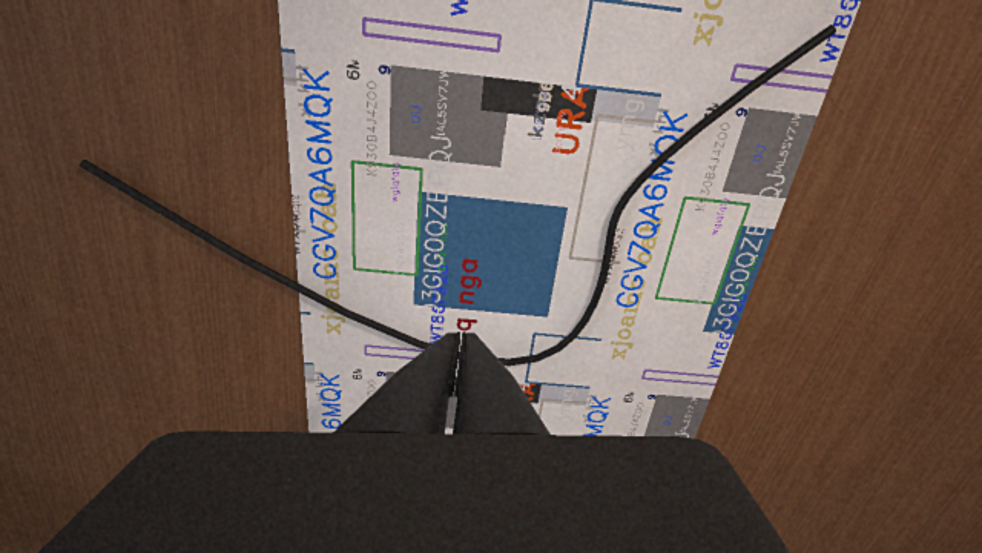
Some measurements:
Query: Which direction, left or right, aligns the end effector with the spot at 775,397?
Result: right
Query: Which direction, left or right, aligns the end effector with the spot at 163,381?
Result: left
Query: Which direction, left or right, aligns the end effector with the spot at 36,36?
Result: left
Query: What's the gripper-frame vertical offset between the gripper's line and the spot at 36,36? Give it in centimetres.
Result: 10.7 cm up
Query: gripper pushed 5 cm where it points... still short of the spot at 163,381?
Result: yes
